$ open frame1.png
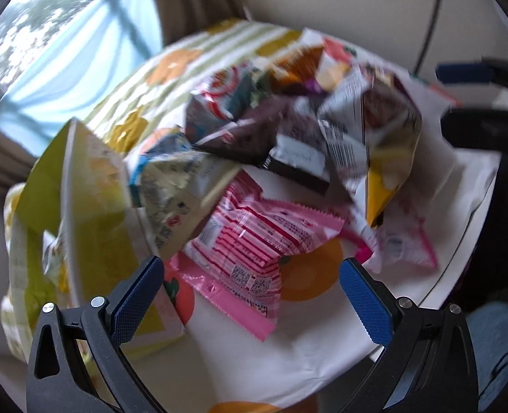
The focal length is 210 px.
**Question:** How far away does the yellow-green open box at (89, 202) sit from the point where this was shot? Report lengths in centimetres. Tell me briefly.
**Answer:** 17.2 cm from the camera.

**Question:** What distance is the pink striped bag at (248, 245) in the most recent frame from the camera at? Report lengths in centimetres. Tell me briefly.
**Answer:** Somewhere near 15.3 cm.

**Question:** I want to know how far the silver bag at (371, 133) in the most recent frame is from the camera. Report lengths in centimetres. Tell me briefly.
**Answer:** Approximately 11.9 cm.

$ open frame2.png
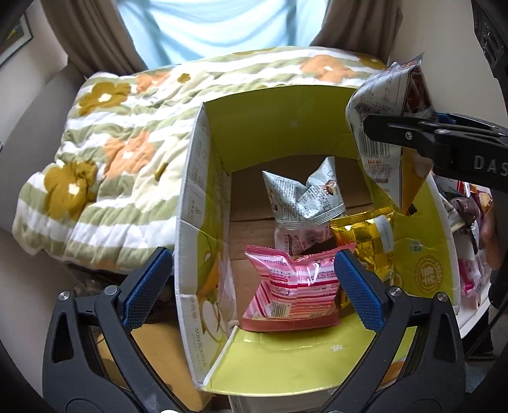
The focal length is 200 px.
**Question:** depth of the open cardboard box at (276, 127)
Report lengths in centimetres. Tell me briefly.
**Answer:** 26.7 cm.

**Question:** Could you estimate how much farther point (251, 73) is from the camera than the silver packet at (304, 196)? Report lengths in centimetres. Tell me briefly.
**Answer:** Close to 60.4 cm.

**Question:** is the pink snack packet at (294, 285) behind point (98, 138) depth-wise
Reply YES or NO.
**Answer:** NO

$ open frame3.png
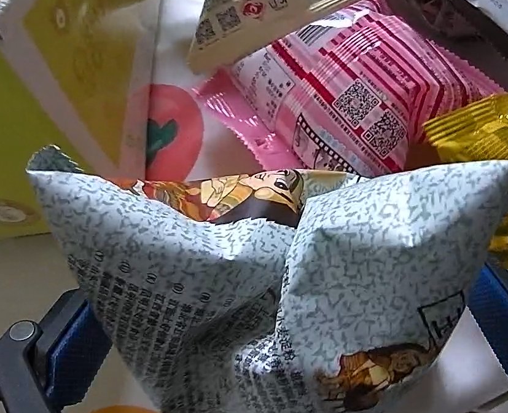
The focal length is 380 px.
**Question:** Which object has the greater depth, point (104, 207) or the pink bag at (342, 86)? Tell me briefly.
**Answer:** the pink bag at (342, 86)

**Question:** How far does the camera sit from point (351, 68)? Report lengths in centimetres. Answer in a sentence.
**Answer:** I'd estimate 14.5 cm.

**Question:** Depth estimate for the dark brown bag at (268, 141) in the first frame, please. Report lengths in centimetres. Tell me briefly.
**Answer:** 17.3 cm or so.

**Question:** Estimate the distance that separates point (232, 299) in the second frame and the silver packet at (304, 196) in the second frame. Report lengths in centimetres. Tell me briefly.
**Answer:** Estimated: 15.5 cm.

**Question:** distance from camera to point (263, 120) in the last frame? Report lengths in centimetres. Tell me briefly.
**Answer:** 17.7 cm, roughly.

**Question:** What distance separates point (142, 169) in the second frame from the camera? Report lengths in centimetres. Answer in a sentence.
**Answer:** That's 59.4 cm.

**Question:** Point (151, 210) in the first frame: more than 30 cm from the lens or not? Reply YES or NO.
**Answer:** NO

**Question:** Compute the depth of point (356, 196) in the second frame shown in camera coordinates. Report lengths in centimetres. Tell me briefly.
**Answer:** Close to 28.0 cm.

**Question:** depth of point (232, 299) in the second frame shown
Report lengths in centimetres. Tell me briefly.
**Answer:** Estimated at 22.5 cm.

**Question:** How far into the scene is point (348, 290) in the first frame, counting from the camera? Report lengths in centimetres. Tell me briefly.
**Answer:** Roughly 9.7 cm.

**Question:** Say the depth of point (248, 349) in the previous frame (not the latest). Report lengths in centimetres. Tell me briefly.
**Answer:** Maybe 16.7 cm.

